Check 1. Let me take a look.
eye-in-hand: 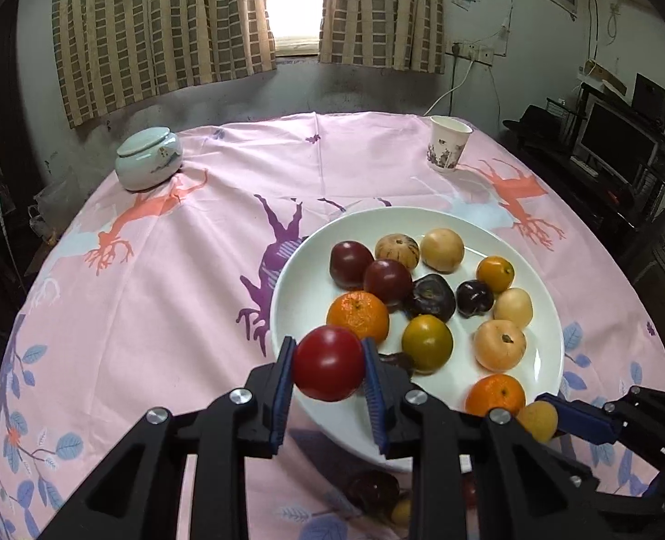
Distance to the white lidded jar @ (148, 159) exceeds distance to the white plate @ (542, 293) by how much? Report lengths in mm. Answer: 153 millimeters behind.
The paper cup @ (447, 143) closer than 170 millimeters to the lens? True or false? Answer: False.
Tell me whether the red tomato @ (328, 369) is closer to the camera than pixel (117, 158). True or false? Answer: True.
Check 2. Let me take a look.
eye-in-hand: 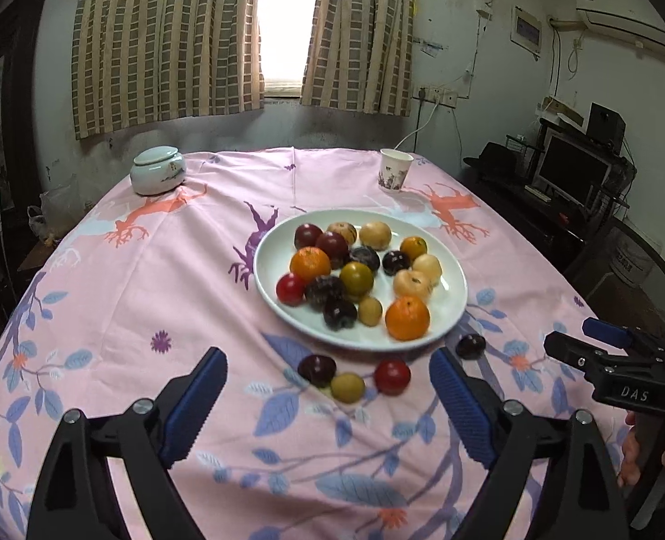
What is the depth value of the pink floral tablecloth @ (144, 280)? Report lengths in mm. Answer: The pink floral tablecloth @ (144, 280) sits about 309 millimeters away.
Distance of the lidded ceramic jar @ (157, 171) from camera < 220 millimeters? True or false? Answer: False.
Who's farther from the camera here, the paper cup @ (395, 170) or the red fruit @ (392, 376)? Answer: The paper cup sits farther back.
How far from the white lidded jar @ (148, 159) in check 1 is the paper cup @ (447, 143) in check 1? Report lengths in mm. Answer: 490 millimeters
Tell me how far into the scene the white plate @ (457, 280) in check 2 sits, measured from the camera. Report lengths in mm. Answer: It's 329 millimeters away.
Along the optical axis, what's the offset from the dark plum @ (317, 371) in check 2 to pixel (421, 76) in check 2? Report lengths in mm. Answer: By about 821 millimeters.
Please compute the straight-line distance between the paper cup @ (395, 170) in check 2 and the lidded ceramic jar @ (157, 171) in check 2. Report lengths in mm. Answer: Straight line: 500 millimeters.
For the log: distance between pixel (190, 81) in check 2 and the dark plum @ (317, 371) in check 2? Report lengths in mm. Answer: Best guess: 1113 millimeters.
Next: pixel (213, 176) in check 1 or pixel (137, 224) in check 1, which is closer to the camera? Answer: Going with pixel (137, 224) in check 1.
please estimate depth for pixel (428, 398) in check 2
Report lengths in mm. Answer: Somewhere near 230 millimeters.
